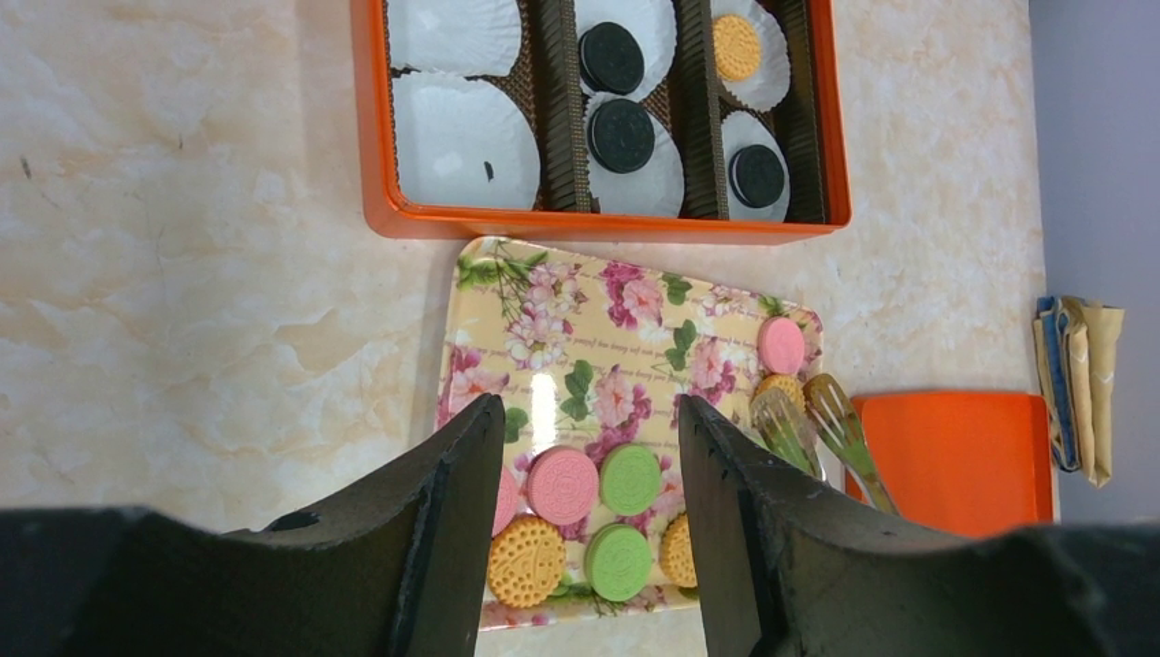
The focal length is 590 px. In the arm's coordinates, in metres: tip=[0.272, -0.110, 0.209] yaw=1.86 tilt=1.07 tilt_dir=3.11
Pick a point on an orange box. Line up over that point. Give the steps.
Orange box: at (400, 218)
Where the gripper would land: (407, 400)
Gap right in the picture ≈ -0.017 m
Gap up in the picture ≈ 0.085 m
Picture right, in the arm's axes = (cos(yaw), sin(yaw)) = (cos(1.86), sin(1.86)) = (-0.285, 0.958)
Picture up, in the arm's axes = (-sin(yaw), cos(yaw)) = (-0.958, -0.285)
Move = gap right * picture right + gap up * picture up = -0.017 * (-0.285, 0.958) + 0.085 * (-0.958, -0.285) = (-0.077, -0.041) m
Goal = tip + move = (0.272, -0.110) + (-0.077, -0.041) = (0.195, -0.151) m
Distance to move = sqrt((-0.077)^2 + (-0.041)^2) = 0.087 m
Lined up before the move (within 0.02 m)? 0.087 >= 0.02, so no
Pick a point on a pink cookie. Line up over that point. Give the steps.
Pink cookie: at (561, 478)
Where the gripper would land: (407, 400)
Gap right in the picture ≈ 0.089 m
Gap up in the picture ≈ -0.045 m
Picture right, in the arm's axes = (cos(yaw), sin(yaw)) = (cos(1.86), sin(1.86)) = (-0.285, 0.958)
Picture up, in the arm's axes = (-sin(yaw), cos(yaw)) = (-0.958, -0.285)
Move = gap right * picture right + gap up * picture up = 0.089 * (-0.285, 0.958) + (-0.045) * (-0.958, -0.285) = (0.018, 0.098) m
Goal = tip + move = (0.272, -0.110) + (0.018, 0.098) = (0.290, -0.012) m
Distance to move = sqrt(0.018^2 + 0.098^2) = 0.100 m
Lined up before the move (within 0.02 m)? 0.100 >= 0.02, so no
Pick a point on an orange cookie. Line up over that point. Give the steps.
Orange cookie: at (525, 560)
Where the gripper would land: (407, 400)
Gap right in the picture ≈ 0.066 m
Gap up in the picture ≈ -0.090 m
Picture right, in the arm's axes = (cos(yaw), sin(yaw)) = (cos(1.86), sin(1.86)) = (-0.285, 0.958)
Picture up, in the arm's axes = (-sin(yaw), cos(yaw)) = (-0.958, -0.285)
Move = gap right * picture right + gap up * picture up = 0.066 * (-0.285, 0.958) + (-0.090) * (-0.958, -0.285) = (0.067, 0.089) m
Goal = tip + move = (0.272, -0.110) + (0.067, 0.089) = (0.339, -0.021) m
Distance to move = sqrt(0.067^2 + 0.089^2) = 0.111 m
Lined up before the move (within 0.02 m)? 0.111 >= 0.02, so no
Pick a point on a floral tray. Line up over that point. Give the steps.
Floral tray: at (590, 336)
Where the gripper would land: (407, 400)
Gap right in the picture ≈ 0.109 m
Gap up in the picture ≈ 0.041 m
Picture right, in the arm's axes = (cos(yaw), sin(yaw)) = (cos(1.86), sin(1.86)) = (-0.285, 0.958)
Picture up, in the arm's axes = (-sin(yaw), cos(yaw)) = (-0.958, -0.285)
Move = gap right * picture right + gap up * picture up = 0.109 * (-0.285, 0.958) + 0.041 * (-0.958, -0.285) = (-0.070, 0.093) m
Goal = tip + move = (0.272, -0.110) + (-0.070, 0.093) = (0.202, -0.017) m
Distance to move = sqrt((-0.070)^2 + 0.093^2) = 0.116 m
Lined up before the move (within 0.02 m)? 0.116 >= 0.02, so no
